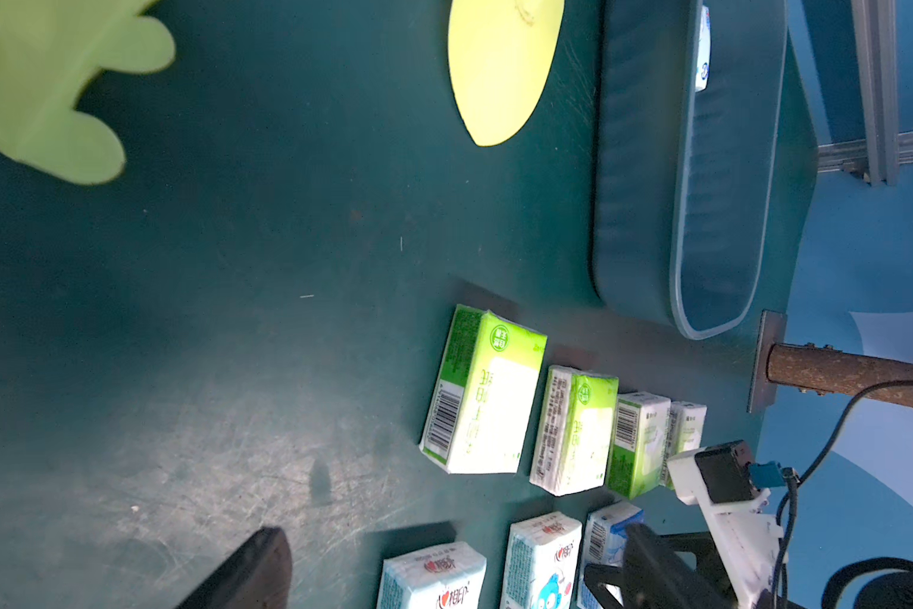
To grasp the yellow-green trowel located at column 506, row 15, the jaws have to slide right.
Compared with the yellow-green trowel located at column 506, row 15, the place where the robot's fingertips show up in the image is lower.
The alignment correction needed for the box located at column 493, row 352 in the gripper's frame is 1.8 cm right and 2.1 cm down.
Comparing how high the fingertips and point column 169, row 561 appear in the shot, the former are higher.
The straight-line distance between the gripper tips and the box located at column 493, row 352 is 10.3 cm.
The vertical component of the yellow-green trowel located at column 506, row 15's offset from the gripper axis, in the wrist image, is 11.6 cm up.
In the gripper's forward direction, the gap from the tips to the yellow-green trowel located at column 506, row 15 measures 17.3 cm.
